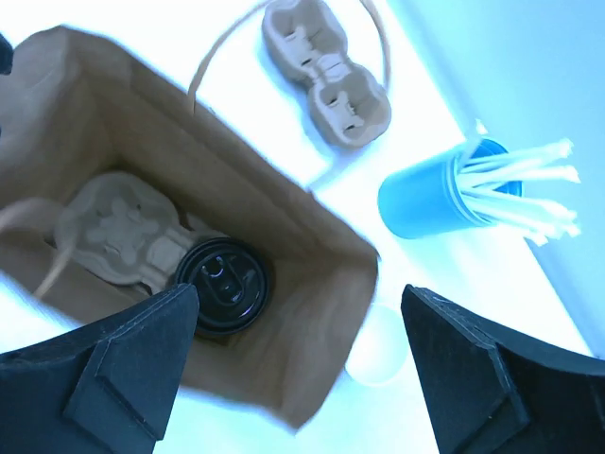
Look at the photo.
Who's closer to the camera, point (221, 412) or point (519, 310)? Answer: point (221, 412)
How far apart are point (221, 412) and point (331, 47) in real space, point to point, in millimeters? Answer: 482
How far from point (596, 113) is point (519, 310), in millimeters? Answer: 323
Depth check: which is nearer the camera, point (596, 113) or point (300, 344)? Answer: point (300, 344)
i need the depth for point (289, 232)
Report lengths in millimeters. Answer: 298
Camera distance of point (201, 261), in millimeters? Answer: 324
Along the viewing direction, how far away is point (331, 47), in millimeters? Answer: 500
